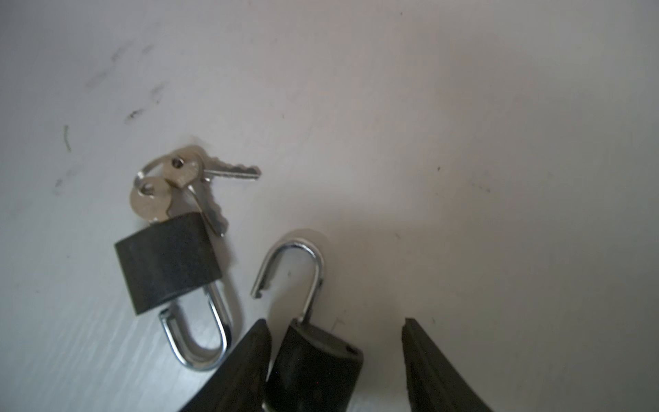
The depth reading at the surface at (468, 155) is 11.0 cm.
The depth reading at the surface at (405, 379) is 10.0 cm.
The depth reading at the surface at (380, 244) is 10.5 cm.
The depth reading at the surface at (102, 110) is 10.7 cm.
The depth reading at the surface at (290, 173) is 10.7 cm.
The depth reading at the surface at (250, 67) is 11.1 cm.
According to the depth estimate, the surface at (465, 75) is 11.4 cm from the camera.
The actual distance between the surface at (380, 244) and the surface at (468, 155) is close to 5.8 cm.
